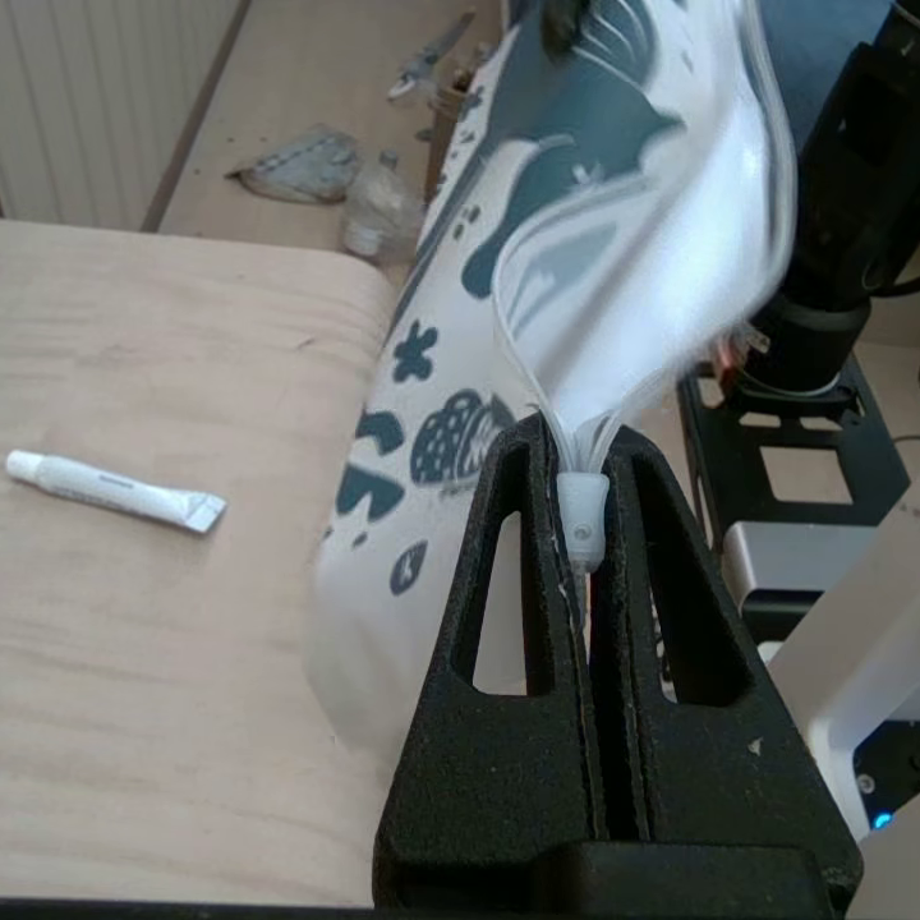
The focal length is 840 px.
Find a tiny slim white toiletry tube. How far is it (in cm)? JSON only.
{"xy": [116, 490], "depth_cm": 28.2}
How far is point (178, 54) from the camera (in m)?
1.64
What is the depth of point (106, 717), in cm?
24.1
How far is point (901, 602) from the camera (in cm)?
33.9
